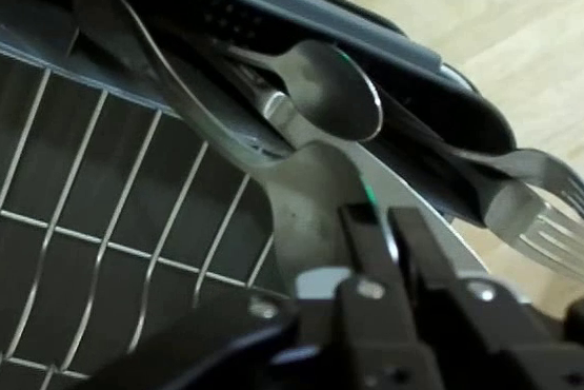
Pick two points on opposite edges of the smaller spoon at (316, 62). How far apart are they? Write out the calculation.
Actual span ≈ 2.6 cm
Edges: (289, 97), (332, 44)
Apparent span = √((332 - 289)² + (97 - 44)²) = 68 px
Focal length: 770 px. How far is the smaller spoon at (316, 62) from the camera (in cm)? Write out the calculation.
Distance from the camera = focal length · actual span / apparent span = 770 · 2.6 / 68 = 29.4 cm
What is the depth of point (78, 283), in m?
0.44
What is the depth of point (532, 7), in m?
0.48
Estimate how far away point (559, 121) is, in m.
0.51
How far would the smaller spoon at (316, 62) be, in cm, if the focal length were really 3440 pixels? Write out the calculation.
Distance from the camera = focal length · actual span / apparent span = 3440 · 2.6 / 68 = 131.5 cm
